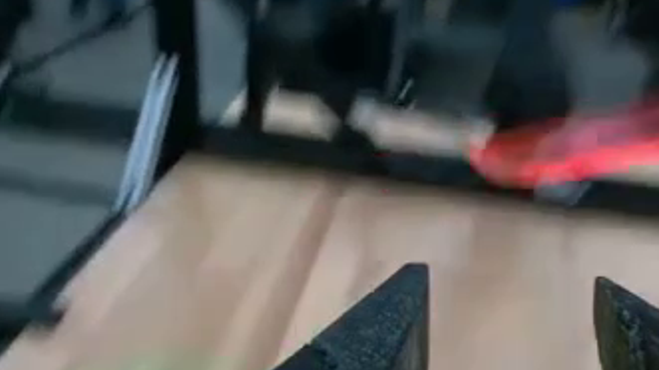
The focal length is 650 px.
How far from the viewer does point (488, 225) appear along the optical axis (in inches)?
24.74

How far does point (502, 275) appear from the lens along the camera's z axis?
0.56 meters

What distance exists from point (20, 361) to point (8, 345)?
21mm

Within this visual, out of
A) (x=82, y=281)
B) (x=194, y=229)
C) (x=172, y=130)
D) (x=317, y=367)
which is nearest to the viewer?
(x=317, y=367)

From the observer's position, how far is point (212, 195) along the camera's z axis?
0.67 metres

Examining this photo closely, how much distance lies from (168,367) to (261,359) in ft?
0.21

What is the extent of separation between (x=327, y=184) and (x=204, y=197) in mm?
124

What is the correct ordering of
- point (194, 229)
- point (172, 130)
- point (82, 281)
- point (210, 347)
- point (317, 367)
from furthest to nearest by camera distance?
point (172, 130)
point (194, 229)
point (82, 281)
point (210, 347)
point (317, 367)

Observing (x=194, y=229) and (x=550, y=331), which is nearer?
(x=550, y=331)

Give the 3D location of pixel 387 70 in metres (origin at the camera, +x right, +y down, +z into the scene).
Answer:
(0.263, -0.503, 2.825)

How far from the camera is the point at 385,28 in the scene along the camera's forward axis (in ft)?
9.13

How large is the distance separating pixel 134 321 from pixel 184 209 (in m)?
0.15

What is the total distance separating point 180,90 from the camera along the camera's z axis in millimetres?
691

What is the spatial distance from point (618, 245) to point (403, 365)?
594 millimetres

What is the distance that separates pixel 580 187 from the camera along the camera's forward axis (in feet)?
2.19

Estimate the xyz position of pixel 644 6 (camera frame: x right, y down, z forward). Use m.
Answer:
(0.165, -0.094, 0.315)

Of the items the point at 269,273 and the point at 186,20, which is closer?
the point at 269,273

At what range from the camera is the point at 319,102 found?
0.67 meters

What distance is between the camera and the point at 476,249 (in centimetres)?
59.6

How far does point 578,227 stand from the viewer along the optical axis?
628mm

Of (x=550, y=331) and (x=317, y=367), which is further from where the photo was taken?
(x=550, y=331)

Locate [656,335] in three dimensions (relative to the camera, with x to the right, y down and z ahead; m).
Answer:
(0.040, 0.019, 0.073)

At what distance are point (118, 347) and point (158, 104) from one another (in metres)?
0.26
